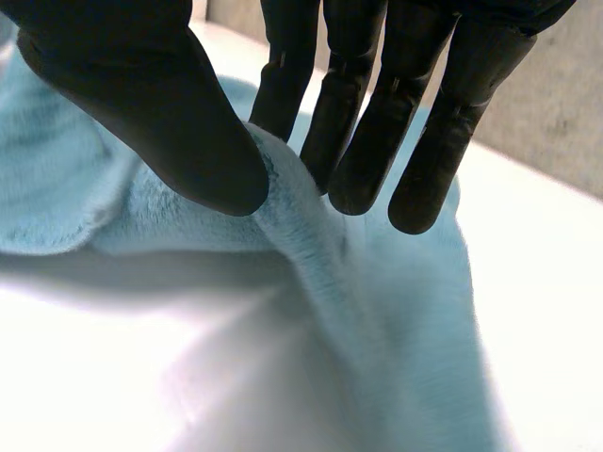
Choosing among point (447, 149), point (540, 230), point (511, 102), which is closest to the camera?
point (447, 149)

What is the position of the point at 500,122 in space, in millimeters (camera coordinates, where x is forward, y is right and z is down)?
(591, 325, -161)

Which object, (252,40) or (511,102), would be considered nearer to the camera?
(511,102)

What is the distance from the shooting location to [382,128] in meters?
0.13

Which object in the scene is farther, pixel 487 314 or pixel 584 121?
pixel 584 121

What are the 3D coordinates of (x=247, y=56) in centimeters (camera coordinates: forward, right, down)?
(70.2, -9.6, -31.7)

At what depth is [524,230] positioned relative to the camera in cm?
40.2

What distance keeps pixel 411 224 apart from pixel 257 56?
69.3 centimetres

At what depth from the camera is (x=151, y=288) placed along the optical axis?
20.6 cm

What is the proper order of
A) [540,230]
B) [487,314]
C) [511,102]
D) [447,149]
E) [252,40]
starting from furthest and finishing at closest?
[252,40] → [511,102] → [540,230] → [487,314] → [447,149]

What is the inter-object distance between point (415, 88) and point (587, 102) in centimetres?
55.0

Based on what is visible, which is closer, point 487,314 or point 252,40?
point 487,314

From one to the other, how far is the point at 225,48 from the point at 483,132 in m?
0.49

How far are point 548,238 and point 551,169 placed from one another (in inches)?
9.04

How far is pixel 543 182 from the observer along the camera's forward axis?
0.55 meters

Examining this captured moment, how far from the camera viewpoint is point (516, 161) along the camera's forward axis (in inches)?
23.38

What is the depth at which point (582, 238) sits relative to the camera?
16.65 inches

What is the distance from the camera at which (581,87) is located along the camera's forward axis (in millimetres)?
516

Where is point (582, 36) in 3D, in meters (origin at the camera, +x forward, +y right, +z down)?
(0.498, 0.385, -0.253)

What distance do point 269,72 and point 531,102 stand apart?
1.845ft

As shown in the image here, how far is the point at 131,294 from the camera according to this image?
20.1 cm

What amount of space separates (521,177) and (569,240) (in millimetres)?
153

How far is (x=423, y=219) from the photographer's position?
0.12 m
